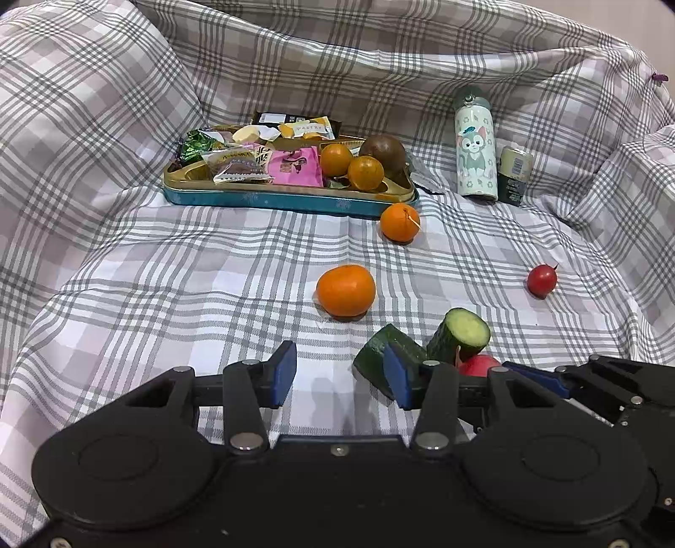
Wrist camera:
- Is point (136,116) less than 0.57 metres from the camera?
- yep
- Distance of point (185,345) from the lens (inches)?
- approximately 8 inches
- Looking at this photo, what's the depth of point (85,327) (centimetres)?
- approximately 18 centimetres
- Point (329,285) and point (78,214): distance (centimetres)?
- approximately 27 centimetres
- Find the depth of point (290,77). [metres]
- approximately 0.42 metres
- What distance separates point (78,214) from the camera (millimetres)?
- approximately 238 millimetres
